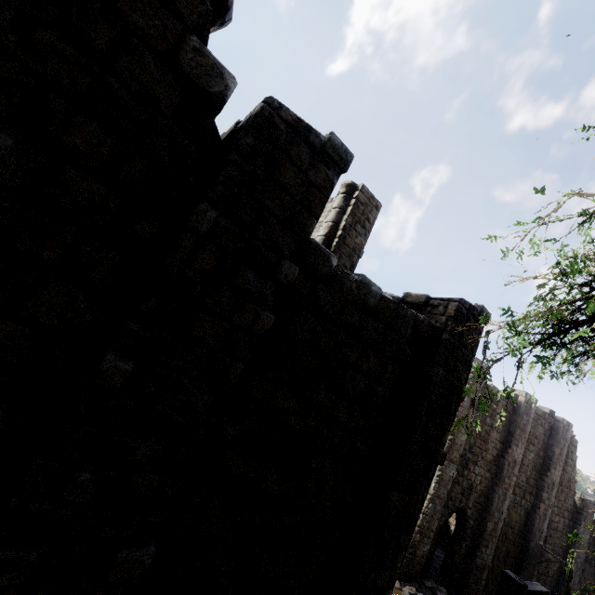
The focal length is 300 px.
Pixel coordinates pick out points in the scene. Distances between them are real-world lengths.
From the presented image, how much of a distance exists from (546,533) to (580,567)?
4.95m

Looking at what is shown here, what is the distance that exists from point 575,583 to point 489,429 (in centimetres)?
1354

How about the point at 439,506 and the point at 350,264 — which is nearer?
the point at 350,264

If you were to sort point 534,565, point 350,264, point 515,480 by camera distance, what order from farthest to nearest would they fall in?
point 515,480, point 534,565, point 350,264

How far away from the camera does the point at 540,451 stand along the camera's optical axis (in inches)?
778

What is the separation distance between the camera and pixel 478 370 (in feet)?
9.45

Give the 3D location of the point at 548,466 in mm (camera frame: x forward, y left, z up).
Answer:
(19547, -16523, -11087)

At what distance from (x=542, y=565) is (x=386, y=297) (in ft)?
88.4

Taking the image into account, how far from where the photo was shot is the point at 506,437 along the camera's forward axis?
1859 cm

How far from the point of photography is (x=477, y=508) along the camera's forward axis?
17562 mm

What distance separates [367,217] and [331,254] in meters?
7.25

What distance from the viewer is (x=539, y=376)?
3.91m

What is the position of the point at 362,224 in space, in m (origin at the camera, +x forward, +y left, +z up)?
(10.84, -2.35, 2.66)

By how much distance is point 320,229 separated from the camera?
11.9 meters

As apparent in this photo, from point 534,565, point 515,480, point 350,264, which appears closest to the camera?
point 350,264

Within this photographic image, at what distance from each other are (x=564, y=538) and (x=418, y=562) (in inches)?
528

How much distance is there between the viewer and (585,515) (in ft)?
68.1

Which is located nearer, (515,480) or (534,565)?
(534,565)

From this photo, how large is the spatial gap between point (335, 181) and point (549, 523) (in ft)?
93.0

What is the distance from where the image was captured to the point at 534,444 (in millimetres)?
19547

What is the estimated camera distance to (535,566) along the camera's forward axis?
52.3ft

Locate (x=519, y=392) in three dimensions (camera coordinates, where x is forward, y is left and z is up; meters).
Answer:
(19.16, -14.28, -6.14)

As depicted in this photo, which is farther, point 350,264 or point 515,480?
point 515,480
